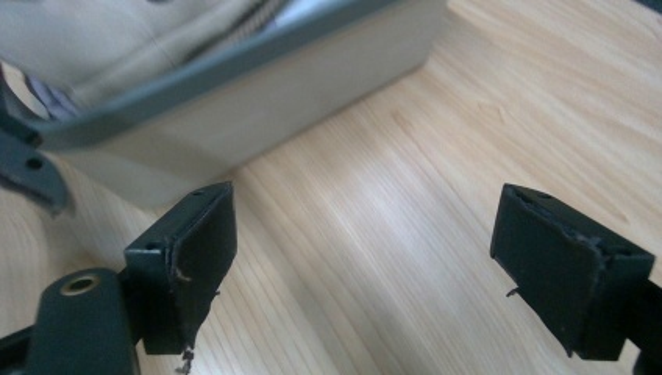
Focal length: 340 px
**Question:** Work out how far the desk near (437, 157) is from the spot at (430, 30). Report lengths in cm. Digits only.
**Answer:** 8.4

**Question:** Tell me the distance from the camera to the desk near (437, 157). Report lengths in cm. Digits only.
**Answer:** 21.9

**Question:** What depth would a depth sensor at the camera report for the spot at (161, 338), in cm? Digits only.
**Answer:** 6.8

